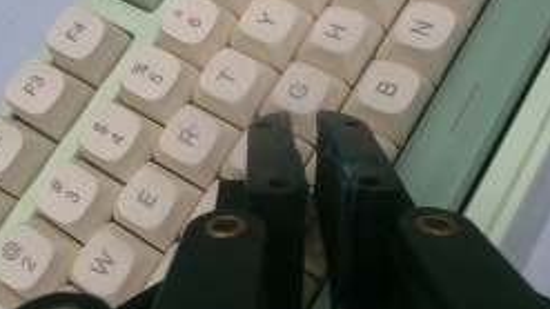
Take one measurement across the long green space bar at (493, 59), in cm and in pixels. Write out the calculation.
Physical size ≈ 1.7 cm
Edges: (466, 44), (528, 79)
Apparent size = sqrt((528 - 466)^2 + (79 - 44)^2) = 71 px
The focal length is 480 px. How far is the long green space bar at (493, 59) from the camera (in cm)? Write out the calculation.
Depth = focal length * physical size / apparent size = 480 * 1.7 / 71 = 11.5 cm
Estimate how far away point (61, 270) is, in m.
0.119
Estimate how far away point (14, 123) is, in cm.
13.0
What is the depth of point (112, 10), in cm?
14.5
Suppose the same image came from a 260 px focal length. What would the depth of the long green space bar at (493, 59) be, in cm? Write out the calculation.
Depth = focal length * physical size / apparent size = 260 * 1.7 / 71 = 6.2 cm
